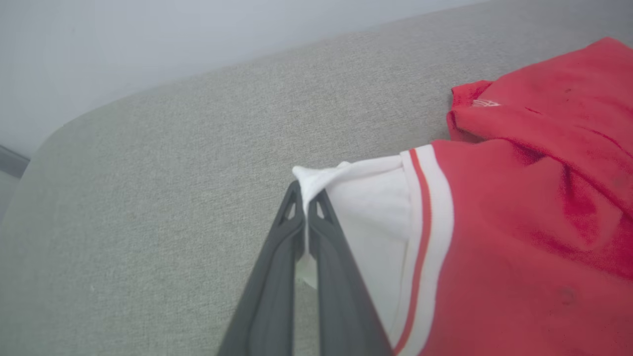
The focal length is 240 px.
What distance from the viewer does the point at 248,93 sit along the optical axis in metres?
0.297

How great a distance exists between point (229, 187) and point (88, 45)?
462 mm

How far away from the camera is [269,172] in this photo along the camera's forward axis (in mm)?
227

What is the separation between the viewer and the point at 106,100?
1.724ft

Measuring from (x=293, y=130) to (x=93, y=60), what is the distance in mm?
485

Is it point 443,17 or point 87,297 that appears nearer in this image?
point 87,297

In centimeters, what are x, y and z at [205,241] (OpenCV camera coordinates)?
(-9.2, 6.0, 20.5)

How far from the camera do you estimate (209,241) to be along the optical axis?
0.204 meters

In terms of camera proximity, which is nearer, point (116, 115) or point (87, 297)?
point (87, 297)

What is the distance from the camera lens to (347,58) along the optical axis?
30.0cm

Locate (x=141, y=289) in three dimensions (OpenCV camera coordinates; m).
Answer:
(-0.143, 0.099, 0.195)

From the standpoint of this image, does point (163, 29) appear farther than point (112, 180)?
Yes

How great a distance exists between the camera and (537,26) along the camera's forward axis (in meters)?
0.274

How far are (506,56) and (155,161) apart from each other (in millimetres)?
401

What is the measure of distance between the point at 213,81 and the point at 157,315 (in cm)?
27.6

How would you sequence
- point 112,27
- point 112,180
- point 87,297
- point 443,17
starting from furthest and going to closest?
point 112,27 → point 443,17 → point 112,180 → point 87,297

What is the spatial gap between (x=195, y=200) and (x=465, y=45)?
341 mm

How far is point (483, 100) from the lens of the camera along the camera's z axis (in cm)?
20.0

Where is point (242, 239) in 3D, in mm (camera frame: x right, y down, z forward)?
(-59, 57, 200)

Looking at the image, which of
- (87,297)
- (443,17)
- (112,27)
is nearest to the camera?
(87,297)

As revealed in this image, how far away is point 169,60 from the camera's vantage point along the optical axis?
481 millimetres

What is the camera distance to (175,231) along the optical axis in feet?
0.704

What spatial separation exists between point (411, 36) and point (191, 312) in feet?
1.232
